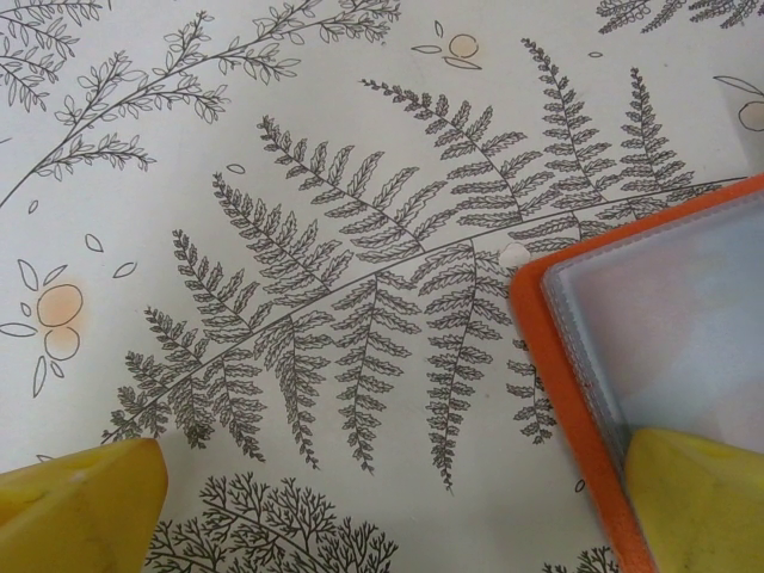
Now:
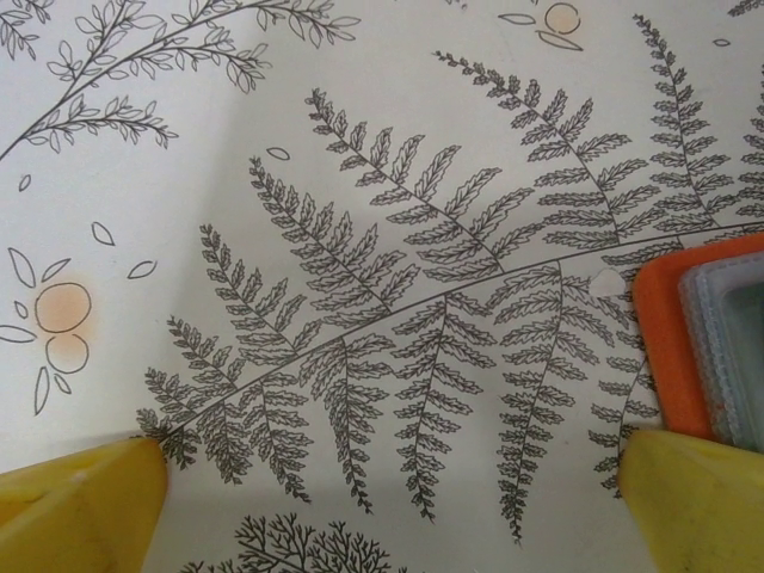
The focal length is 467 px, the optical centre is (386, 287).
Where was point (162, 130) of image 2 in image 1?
[143, 157]
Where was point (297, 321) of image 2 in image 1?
[252, 304]
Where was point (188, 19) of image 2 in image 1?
[164, 71]
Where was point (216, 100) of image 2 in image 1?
[186, 131]
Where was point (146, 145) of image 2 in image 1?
[130, 169]
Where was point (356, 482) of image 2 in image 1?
[304, 441]
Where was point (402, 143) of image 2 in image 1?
[336, 153]
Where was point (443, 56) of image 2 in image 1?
[367, 83]
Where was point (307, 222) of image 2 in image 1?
[259, 222]
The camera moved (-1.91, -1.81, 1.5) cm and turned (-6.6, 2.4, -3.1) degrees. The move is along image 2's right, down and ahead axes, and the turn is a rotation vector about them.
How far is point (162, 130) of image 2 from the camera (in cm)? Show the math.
Same point in image 1: (143, 157)
Lens distortion: small
Corrected for the turn = (143, 157) rotated by (6.6, -2.4, 3.1) degrees = (116, 78)
Disparity in y = 78 − 130 = -52 px
Pixels from centre = 78 − 287 = -209 px
Depth = (focal length × move down − pixels from centre × move ahead) ÷ disparity = (467 × (-1.81) − (-209) × 1.5) ÷ (-52) = (-845.27 − (-313.5)) ÷ (-52) = -531.77 ÷ (-52) = 10.2 cm
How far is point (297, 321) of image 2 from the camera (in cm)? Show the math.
Same point in image 1: (252, 304)
Lens distortion: small
Corrected for the turn = (252, 304) rotated by (6.6, -2.4, 3.1) degrees = (231, 242)
Disparity in y = 242 − 321 = -79 px
Pixels from centre = 242 − 287 = -45 px
Depth = (focal length × move down − pixels from centre × move ahead) ÷ disparity = (467 × (-1.81) − (-45) × 1.5) ÷ (-79) = (-845.27 − (-67.5)) ÷ (-79) = -777.77 ÷ (-79) = 9.8 cm
